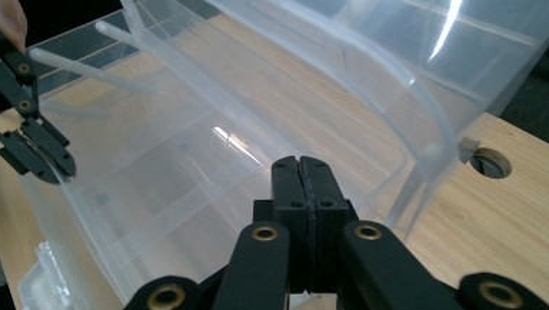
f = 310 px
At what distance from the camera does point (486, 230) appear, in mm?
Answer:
It's roughly 341 millimeters from the lens.
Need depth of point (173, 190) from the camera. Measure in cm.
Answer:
Somewhere near 33.6 centimeters.
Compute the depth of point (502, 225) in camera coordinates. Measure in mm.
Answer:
About 344 millimeters.
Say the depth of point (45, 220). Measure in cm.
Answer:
26.2 centimeters, roughly.
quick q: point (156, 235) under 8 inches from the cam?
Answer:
no
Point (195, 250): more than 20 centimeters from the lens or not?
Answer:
yes
